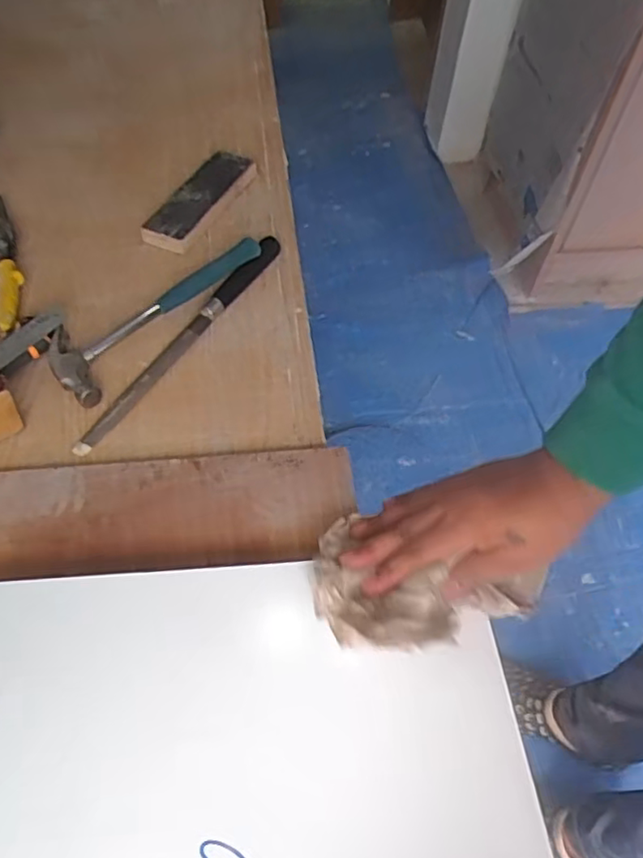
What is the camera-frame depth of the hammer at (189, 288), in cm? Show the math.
Edge pixels: (75, 398), (250, 238)
Real size parallel to the image plane ≈ 24.9 cm
Apparent size = √((250 - 75)² + (398 - 238)²) = 237 px
Focal length ≈ 630 px
Depth = focal length × real size / apparent size = 630 × 24.9 / 237 = 66.2 cm
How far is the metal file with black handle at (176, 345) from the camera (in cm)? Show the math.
Edge pixels: (277, 239), (78, 457)
Real size parallel to the image plane ≈ 30.1 cm
Apparent size = √((277 - 78)² + (457 - 239)²) = 295 px
Depth = focal length × real size / apparent size = 630 × 30.1 / 295 = 64.3 cm
